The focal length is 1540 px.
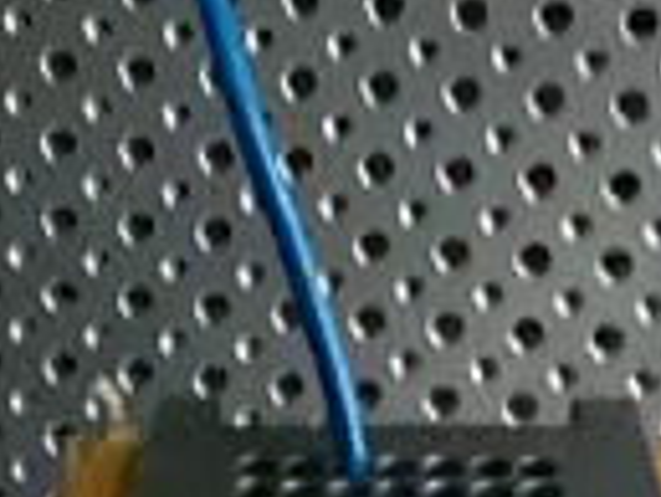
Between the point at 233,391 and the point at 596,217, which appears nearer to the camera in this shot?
the point at 596,217

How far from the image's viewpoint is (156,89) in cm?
38.2

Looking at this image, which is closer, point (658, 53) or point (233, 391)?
point (658, 53)

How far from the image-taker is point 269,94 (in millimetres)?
378

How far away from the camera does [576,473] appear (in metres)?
0.119

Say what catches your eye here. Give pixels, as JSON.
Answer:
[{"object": "blue cable", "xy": [243, 84]}]

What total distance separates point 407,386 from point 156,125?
92mm

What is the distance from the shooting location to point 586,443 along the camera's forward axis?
0.123m

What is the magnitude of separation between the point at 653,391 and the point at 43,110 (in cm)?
16.8

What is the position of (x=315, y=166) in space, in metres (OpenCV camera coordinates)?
(-0.004, -0.020, 0.381)

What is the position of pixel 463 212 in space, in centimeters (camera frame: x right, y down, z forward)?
(3.3, -0.9, 38.0)

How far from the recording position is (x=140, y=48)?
1.245 feet

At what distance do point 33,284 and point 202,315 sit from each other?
44mm

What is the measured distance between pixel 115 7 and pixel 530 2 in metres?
0.100

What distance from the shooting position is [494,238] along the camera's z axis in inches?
14.98

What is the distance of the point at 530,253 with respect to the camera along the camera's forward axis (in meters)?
0.384

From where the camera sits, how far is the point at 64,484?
16.37 inches
